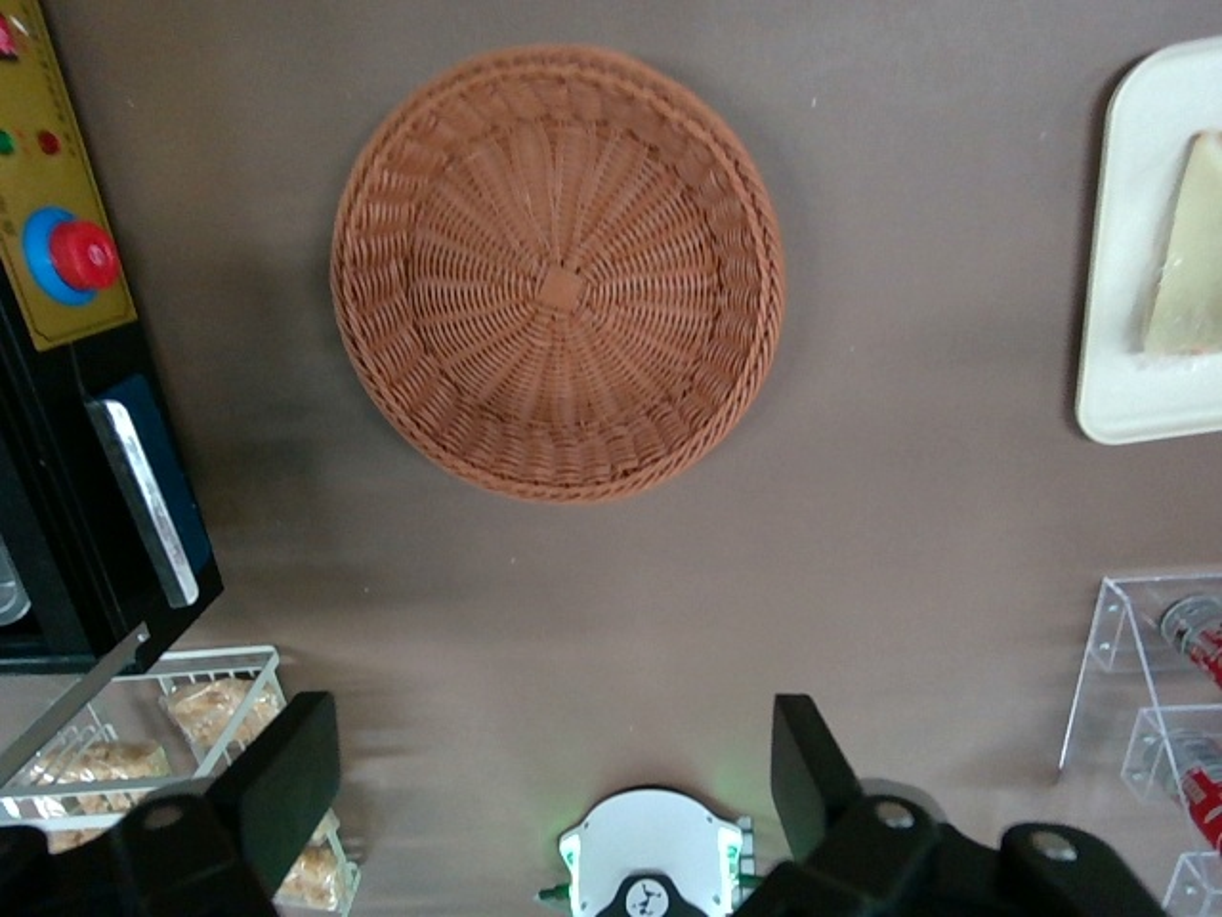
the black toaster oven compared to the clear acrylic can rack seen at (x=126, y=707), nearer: The black toaster oven.
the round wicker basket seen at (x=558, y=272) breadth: 288 millimetres.
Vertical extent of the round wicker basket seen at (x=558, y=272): 59 millimetres.
